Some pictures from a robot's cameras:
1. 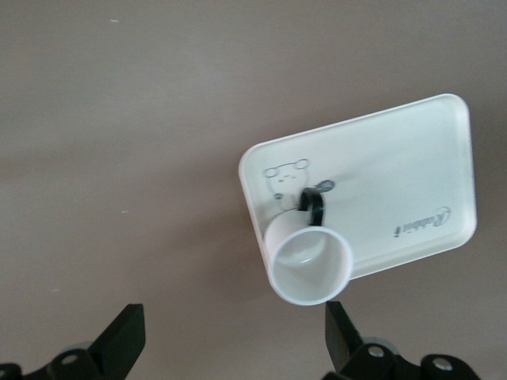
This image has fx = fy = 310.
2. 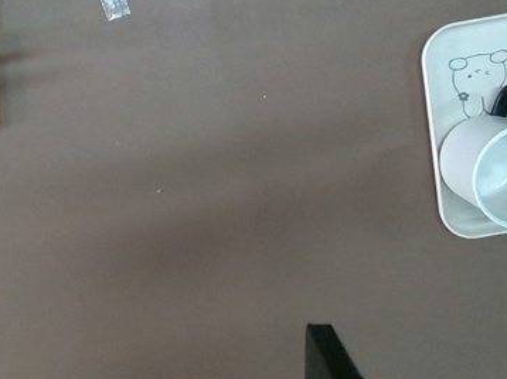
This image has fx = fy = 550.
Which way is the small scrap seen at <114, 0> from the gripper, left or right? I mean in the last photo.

Left

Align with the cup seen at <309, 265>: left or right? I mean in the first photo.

Right

